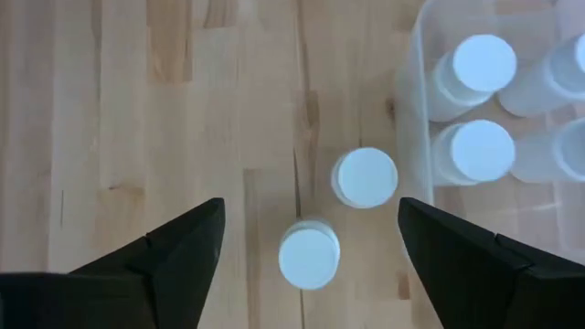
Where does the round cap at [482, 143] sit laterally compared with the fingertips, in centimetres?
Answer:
Right: 9.9 centimetres.
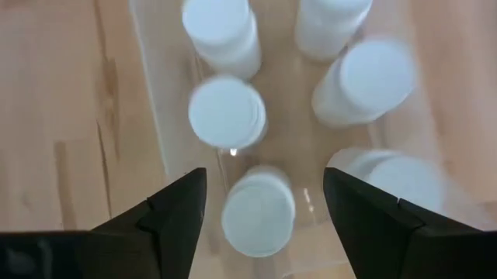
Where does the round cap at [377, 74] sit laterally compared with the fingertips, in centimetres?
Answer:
Right: 5.2 centimetres.
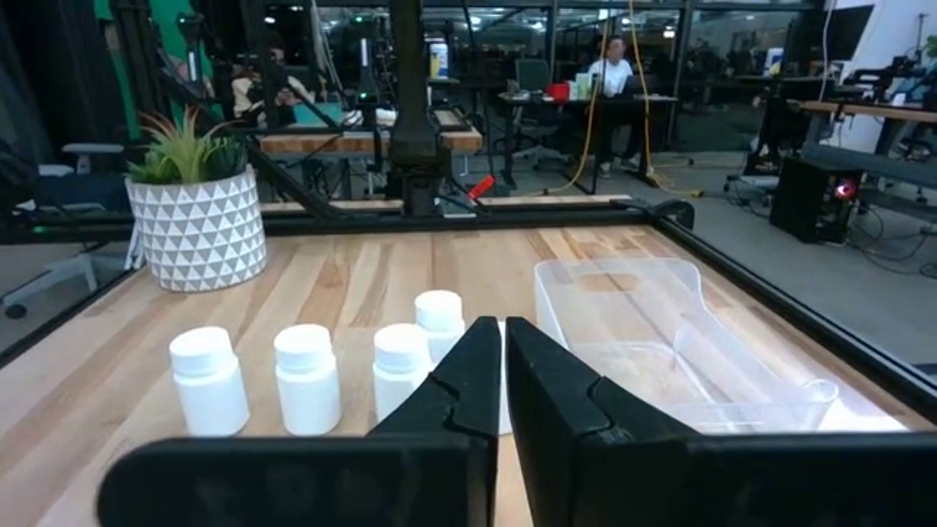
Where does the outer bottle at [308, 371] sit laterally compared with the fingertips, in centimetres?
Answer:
Left: 11.5 centimetres.
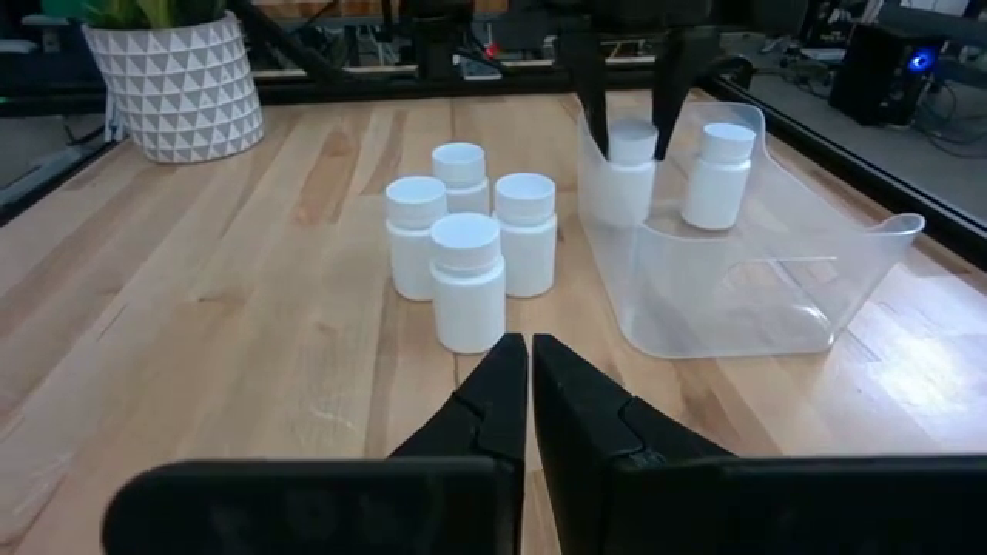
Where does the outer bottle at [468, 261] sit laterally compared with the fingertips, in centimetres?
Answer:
Left: 2.2 centimetres.
